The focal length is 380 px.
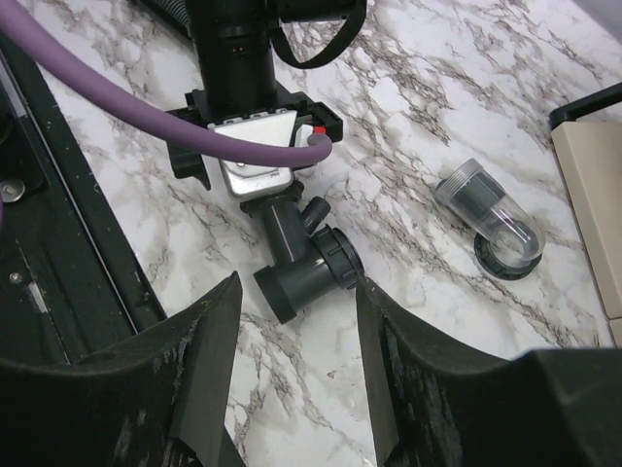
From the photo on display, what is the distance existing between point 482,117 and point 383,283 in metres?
0.26

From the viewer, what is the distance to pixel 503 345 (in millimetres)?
385

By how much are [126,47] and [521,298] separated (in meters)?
0.57

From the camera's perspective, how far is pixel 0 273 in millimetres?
388

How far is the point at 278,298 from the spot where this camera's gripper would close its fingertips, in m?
0.20

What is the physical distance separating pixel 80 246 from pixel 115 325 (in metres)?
0.10

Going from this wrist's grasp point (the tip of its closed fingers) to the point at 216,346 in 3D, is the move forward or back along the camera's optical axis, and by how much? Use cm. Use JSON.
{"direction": "back", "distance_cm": 4.0}

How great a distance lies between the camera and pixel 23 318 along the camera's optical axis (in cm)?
37.5

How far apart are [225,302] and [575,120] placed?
517 millimetres

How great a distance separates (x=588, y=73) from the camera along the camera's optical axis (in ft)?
1.70

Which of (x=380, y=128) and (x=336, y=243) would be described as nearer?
(x=336, y=243)

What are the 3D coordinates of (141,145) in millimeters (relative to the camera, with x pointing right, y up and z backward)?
(-204, 107, -450)

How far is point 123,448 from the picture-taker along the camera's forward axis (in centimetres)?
6.2

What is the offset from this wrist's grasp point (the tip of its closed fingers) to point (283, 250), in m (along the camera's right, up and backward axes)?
(-0.022, 0.006, -0.204)

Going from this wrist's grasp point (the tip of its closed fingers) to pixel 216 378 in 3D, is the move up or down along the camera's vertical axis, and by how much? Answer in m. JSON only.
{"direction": "down", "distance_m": 0.021}

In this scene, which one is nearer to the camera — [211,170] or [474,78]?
[211,170]

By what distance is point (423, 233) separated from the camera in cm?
42.5

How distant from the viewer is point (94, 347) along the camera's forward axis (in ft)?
1.22

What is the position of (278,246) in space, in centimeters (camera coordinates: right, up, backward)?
(-3.3, -1.0, -35.5)

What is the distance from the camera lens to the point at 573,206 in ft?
1.43

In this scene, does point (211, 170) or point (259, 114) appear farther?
point (211, 170)

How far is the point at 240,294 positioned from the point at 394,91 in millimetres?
414

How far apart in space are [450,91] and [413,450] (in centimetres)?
50.8

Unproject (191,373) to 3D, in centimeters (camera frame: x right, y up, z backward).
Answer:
(-2.8, -3.2, -8.8)

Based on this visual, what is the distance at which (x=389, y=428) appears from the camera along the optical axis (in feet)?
0.29

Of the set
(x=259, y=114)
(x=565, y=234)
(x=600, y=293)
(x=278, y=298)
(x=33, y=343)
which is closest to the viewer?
(x=259, y=114)

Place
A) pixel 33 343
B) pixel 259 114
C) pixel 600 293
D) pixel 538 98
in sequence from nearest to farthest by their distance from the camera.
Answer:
pixel 259 114 < pixel 33 343 < pixel 600 293 < pixel 538 98
